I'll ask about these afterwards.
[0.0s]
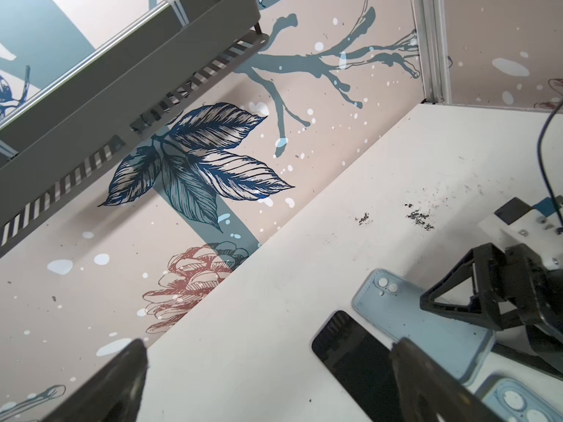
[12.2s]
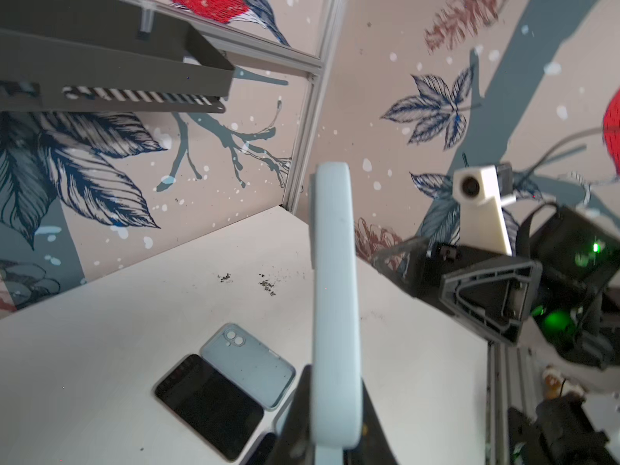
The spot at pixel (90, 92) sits 0.279 m from the camera.
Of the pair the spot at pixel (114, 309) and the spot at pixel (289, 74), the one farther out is the spot at pixel (289, 74).
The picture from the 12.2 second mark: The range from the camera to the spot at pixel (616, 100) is 0.414 m.
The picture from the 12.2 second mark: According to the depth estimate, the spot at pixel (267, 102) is 0.666 m from the camera.
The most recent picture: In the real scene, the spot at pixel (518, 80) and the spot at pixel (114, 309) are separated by 0.846 m, point to point.
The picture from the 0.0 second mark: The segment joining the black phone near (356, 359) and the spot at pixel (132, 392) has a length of 0.312 m.
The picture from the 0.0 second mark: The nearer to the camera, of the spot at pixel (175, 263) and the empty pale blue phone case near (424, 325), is the empty pale blue phone case near (424, 325).
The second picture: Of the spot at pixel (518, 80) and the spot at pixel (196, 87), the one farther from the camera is the spot at pixel (518, 80).
